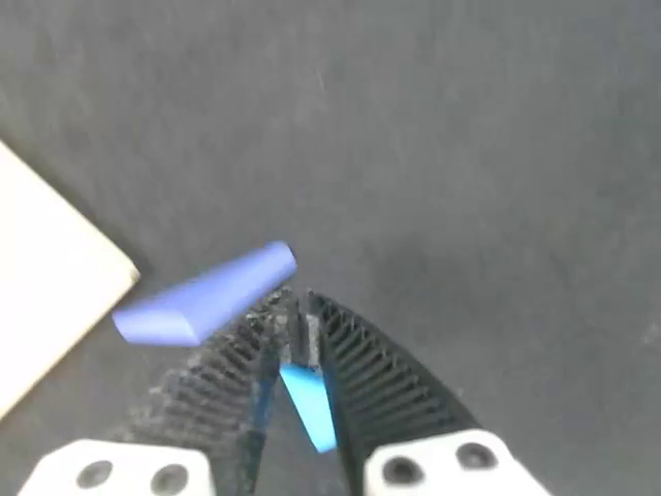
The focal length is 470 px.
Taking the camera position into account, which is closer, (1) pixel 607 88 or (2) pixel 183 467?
(2) pixel 183 467

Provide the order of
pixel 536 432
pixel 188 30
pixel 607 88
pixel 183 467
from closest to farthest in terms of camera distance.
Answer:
1. pixel 183 467
2. pixel 188 30
3. pixel 607 88
4. pixel 536 432

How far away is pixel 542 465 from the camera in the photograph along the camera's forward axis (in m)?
0.215

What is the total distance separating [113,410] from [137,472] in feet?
0.395

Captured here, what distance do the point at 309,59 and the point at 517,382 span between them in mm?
156

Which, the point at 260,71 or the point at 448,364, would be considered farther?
the point at 448,364

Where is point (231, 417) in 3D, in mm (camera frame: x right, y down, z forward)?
(-17, 32, 85)

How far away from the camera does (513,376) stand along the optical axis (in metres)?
0.200

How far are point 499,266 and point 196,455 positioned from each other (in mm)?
145

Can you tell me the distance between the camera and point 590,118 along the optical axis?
177 millimetres

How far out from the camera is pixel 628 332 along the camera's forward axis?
20.4 cm

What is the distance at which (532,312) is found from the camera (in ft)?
0.637

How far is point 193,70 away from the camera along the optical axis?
0.152m

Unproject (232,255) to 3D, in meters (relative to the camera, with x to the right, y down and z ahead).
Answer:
(-0.033, 0.005, 0.169)

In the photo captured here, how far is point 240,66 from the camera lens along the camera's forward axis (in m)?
0.153

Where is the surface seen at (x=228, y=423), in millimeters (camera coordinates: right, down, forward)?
(-17, 33, 84)

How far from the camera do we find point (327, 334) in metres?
0.113

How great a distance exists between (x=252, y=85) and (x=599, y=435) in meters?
0.215

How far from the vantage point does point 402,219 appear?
175 millimetres

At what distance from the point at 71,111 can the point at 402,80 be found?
0.109 meters

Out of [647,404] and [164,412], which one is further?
[647,404]

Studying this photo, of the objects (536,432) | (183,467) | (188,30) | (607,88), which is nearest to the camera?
(183,467)
